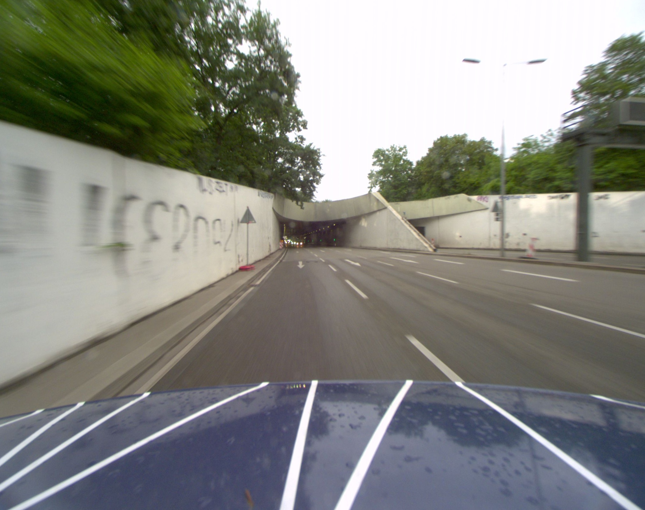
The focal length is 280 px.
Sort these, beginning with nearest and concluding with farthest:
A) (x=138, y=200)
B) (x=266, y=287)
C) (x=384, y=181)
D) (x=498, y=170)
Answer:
1. (x=138, y=200)
2. (x=266, y=287)
3. (x=498, y=170)
4. (x=384, y=181)

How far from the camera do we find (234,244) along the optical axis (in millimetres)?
12007

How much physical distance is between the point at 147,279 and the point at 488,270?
41.6 feet

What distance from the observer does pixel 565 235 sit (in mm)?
25792

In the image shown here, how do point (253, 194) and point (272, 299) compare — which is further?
point (253, 194)

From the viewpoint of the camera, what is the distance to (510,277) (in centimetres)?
1050

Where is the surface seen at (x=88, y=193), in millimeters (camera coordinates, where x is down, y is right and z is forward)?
(-859, -3281, 3788)

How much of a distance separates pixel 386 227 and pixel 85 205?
104 feet

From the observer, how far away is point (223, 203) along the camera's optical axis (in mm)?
10317

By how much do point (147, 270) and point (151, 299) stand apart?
1.87 ft

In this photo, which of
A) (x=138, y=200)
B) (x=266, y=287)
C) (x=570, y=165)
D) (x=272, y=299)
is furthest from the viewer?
(x=570, y=165)

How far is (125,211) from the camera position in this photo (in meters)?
4.58

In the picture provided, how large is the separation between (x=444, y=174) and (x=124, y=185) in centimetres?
4813

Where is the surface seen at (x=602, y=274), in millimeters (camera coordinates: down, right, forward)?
(678, 9967, 10321)

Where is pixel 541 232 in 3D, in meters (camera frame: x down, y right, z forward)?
(-2.26, 21.48, 28.05)

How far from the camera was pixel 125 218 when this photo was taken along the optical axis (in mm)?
4601

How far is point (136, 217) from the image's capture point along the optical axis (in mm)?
4880

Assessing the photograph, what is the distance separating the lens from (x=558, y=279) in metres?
9.85

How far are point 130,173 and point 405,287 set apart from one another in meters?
7.90

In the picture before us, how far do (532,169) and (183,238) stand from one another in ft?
124

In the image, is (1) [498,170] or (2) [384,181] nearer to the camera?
(1) [498,170]

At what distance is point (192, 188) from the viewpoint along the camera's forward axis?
733cm

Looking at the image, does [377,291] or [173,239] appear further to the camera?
[377,291]
